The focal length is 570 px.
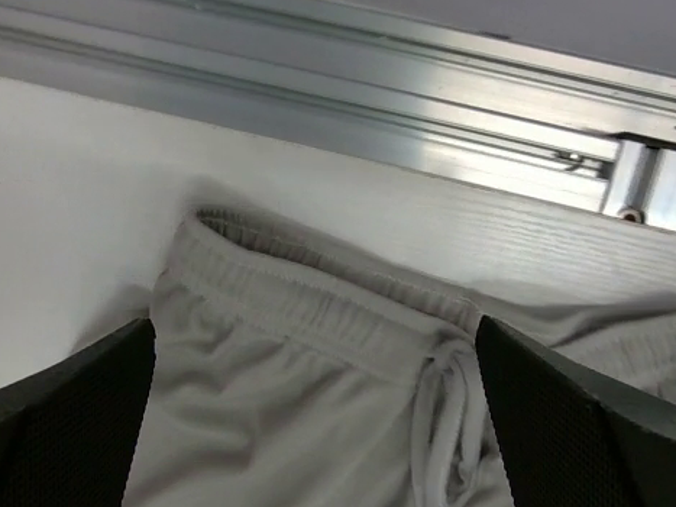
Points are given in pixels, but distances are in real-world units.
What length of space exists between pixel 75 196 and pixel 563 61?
233mm

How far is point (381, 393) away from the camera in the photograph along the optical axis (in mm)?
252

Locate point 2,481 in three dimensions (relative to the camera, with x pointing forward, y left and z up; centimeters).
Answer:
(7.7, 4.7, -3.2)

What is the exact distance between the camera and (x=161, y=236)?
26.2 cm

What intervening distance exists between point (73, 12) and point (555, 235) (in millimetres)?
248

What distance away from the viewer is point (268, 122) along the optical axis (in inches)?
10.20

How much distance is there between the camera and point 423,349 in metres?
0.24

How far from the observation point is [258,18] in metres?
0.27

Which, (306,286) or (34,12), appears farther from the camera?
(34,12)

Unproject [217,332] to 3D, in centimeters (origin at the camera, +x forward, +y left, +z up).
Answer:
(25.1, 5.4, -3.5)

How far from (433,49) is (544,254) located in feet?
0.35

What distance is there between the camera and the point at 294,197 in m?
0.26

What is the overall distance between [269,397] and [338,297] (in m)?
0.06

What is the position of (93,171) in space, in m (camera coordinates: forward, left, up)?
(0.259, 0.114, 0.038)

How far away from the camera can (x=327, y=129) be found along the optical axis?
261mm

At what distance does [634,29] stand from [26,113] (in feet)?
0.90

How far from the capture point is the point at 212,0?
26.8cm

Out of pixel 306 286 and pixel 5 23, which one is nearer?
pixel 306 286

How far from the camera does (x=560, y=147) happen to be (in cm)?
26.0
